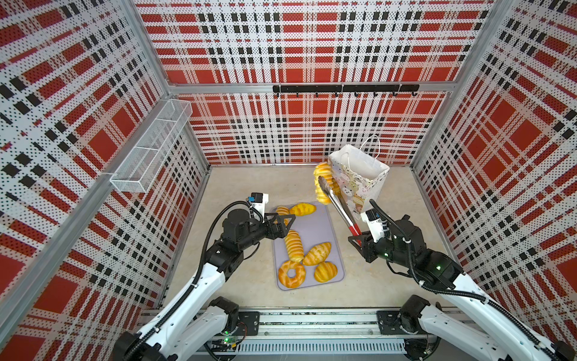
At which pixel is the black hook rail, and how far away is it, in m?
(316, 89), 0.900 m
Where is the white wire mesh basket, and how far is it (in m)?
(137, 172), 0.694 m
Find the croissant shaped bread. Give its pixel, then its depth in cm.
(318, 254), 86.7 cm
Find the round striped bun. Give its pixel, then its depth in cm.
(325, 271), 82.1 cm
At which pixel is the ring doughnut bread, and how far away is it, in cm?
(299, 269), 84.6 cm
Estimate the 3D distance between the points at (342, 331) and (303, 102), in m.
0.911
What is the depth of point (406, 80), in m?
0.909
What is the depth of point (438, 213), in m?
1.076
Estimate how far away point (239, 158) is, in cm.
125.5
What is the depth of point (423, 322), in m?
0.616
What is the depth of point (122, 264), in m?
0.694
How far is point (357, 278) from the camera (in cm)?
84.7
